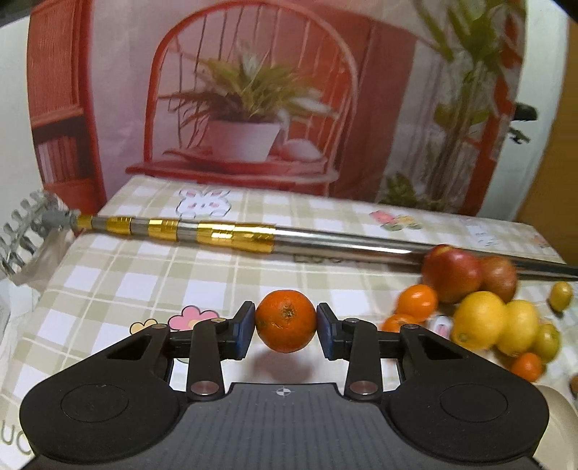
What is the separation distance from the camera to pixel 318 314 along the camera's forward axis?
0.138 m

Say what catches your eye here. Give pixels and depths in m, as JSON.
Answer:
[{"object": "red apple", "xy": [452, 277], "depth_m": 0.223}, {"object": "long telescopic metal rod", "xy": [325, 244], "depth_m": 0.275}, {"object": "small orange tangerine", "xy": [286, 320], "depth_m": 0.137}, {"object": "checked tablecloth", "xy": [119, 282], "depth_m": 0.220}]

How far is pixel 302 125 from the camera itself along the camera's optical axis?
50.7 centimetres

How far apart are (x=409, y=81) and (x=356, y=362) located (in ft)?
1.948

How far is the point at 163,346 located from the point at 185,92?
49.5 centimetres

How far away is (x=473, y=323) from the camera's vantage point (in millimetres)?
182

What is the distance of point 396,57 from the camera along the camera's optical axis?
0.421 metres

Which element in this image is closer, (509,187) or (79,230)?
(79,230)

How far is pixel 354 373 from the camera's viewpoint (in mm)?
67

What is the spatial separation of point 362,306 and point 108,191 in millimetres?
575

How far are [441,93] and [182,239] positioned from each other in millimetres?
610

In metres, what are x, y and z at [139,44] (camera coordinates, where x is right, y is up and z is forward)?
(-0.267, 0.369, 0.344)

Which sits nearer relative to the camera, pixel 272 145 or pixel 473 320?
pixel 473 320

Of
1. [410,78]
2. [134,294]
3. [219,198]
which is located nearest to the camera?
[134,294]

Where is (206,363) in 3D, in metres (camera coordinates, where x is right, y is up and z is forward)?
(-0.023, -0.035, 0.072)

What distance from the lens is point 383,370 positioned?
7.32 inches

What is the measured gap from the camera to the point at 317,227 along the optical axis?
0.334 meters

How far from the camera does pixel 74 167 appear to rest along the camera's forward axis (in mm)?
457
